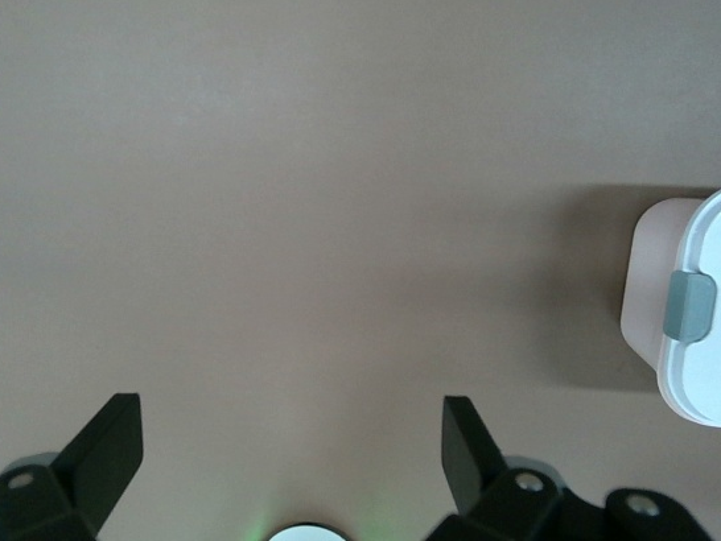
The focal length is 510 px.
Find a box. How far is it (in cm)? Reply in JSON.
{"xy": [696, 305], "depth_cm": 46.3}
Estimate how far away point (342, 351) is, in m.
0.664
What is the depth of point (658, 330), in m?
0.518
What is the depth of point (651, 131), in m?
0.592
